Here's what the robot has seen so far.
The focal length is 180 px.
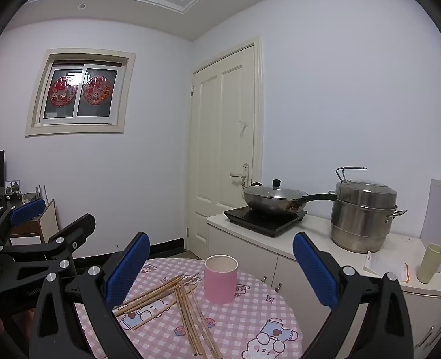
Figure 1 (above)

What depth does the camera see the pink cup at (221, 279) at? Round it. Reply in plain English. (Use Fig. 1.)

The pink cup at (221, 279) appears at a camera distance of 1 foot.

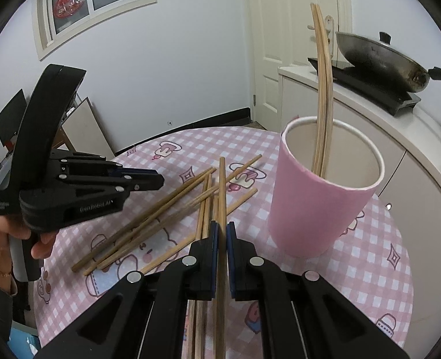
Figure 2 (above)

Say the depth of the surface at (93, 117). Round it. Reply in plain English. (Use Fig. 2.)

The depth at the surface at (93, 117) is 3 feet.

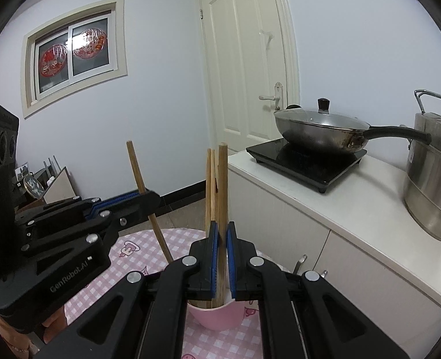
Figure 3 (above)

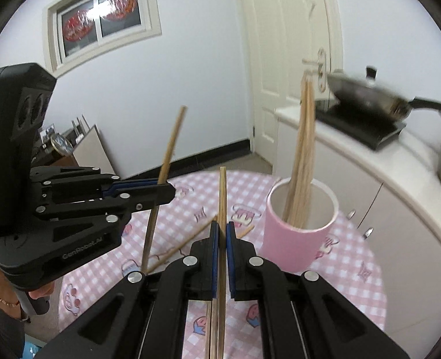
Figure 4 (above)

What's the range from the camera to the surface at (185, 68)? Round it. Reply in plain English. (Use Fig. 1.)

Seen from the camera, the surface at (185, 68) lies at a depth of 6 feet.

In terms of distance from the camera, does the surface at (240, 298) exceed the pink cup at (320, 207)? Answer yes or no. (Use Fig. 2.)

No.

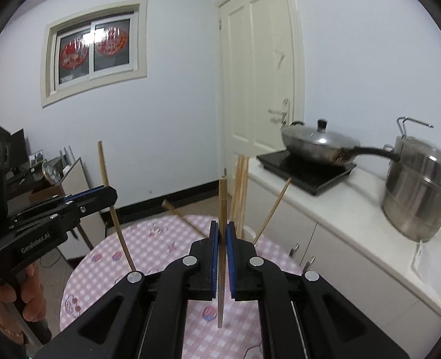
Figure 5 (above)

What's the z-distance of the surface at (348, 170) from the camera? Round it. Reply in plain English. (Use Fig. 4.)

As far as I can tell, the surface at (348, 170) is 1 foot from the camera.

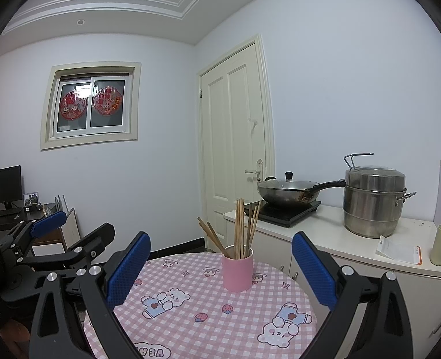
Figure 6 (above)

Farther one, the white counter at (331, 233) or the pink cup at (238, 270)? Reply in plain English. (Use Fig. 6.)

Depth comparison of the white counter at (331, 233) and the pink cup at (238, 270): the farther is the white counter.

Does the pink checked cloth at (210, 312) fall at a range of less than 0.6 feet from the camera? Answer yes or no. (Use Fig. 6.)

No.

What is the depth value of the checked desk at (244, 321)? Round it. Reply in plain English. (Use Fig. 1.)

Seen from the camera, the checked desk at (244, 321) lies at a depth of 1 foot.

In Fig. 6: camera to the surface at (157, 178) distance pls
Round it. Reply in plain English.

From the lens, the surface at (157, 178) is about 6 feet away.

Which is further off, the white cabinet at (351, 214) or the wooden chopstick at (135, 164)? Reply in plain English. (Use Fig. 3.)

Between the white cabinet at (351, 214) and the wooden chopstick at (135, 164), the object deeper in the scene is the white cabinet.

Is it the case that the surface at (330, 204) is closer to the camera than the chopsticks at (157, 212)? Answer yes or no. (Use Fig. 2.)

Yes.

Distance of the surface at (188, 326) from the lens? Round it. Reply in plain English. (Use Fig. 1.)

The z-distance from the camera to the surface at (188, 326) is 1 foot.

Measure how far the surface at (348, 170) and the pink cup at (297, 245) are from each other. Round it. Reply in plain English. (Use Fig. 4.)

The surface at (348, 170) and the pink cup at (297, 245) sit about 1 foot from each other.

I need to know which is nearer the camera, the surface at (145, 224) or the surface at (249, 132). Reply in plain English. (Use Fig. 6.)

Out of the surface at (145, 224) and the surface at (249, 132), closest to the camera is the surface at (249, 132).

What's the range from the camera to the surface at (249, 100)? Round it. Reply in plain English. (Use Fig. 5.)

The distance from the camera to the surface at (249, 100) is 4 feet.

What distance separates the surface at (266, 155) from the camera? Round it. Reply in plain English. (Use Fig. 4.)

As far as I can tell, the surface at (266, 155) is 5 feet from the camera.

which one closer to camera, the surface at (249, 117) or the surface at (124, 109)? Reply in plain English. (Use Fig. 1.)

From the camera's viewpoint, the closer of the surface at (249, 117) and the surface at (124, 109) is the surface at (249, 117).

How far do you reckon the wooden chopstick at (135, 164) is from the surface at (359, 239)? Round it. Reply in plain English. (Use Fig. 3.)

The vector from the wooden chopstick at (135, 164) to the surface at (359, 239) has a length of 1 foot.

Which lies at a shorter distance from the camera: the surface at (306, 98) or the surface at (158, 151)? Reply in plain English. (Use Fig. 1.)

Between the surface at (158, 151) and the surface at (306, 98), the nearer to the camera turns out to be the surface at (306, 98).

